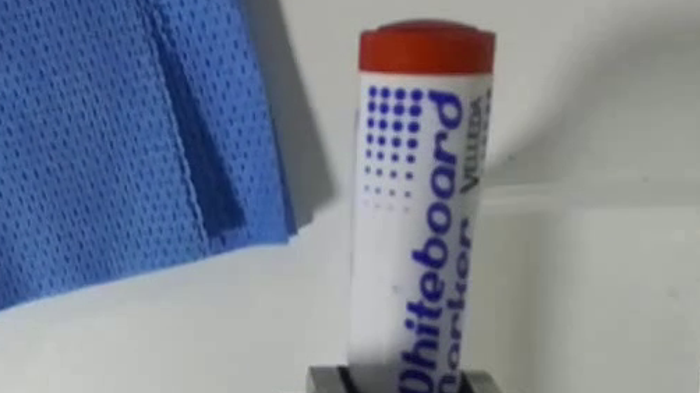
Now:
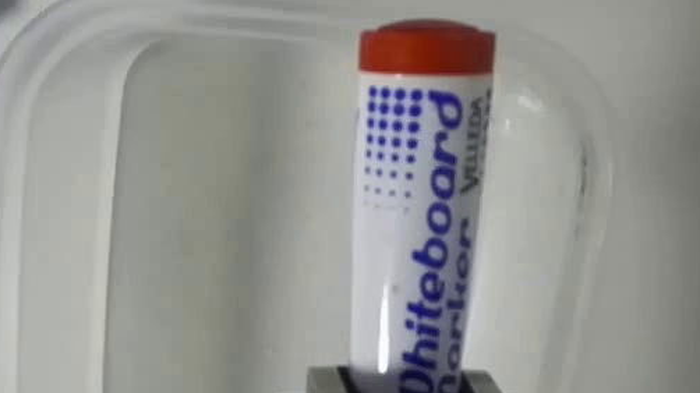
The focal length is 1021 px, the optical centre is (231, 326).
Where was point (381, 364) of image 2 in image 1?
moved
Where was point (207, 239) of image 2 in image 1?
[491, 348]
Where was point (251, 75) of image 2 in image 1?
[518, 223]
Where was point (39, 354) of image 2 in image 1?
out of view
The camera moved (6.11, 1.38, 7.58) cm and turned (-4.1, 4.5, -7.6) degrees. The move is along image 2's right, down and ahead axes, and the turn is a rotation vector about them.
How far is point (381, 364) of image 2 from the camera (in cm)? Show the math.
In image 1: it moved, so can't triangulate
Estimated depth ≈ 15.7 cm
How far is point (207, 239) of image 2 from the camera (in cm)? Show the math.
In image 1: (491, 348)
Lens distortion: small
Without the rotation = (491, 348) rotated by (4.1, -4.5, 7.6) degrees = (407, 304)
Disparity in x = 407 − 207 = 200 px
Pixels from centre = 407 − 231 = 176 px
Depth = (focal length × move right − pixels from centre × move ahead) ÷ disparity = (1021 × 6.11 − 176 × 7.58) ÷ 200 = (6238.31 − 1334.08) ÷ 200 = 4904.23 ÷ 200 = 24.5 cm
